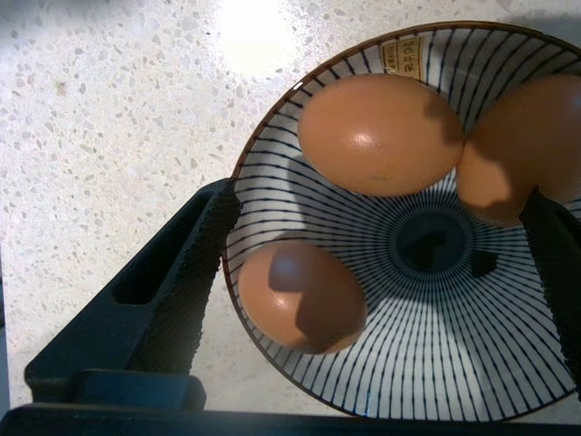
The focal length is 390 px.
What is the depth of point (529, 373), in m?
0.185
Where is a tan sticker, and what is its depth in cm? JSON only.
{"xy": [402, 52], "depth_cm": 14.0}
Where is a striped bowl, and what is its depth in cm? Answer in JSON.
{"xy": [452, 359], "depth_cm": 19.9}
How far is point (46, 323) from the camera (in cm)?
22.3
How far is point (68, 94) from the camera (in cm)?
17.4
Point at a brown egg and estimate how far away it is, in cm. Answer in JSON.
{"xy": [299, 288], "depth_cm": 15.2}
